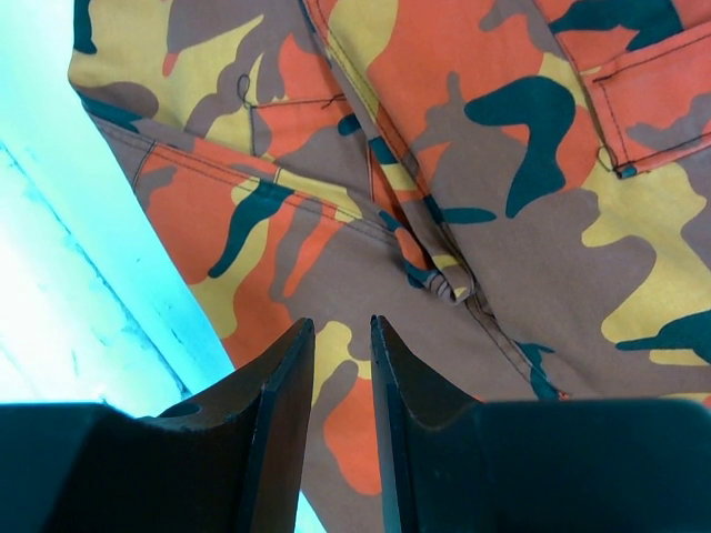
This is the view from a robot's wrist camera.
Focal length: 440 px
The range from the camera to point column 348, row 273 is 10.5 inches.
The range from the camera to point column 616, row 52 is 9.0 inches.
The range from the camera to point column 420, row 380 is 3.5 inches.
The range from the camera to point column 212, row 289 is 11.0 inches.
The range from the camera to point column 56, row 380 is 12.2 inches.
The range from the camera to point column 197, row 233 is 10.9 inches.
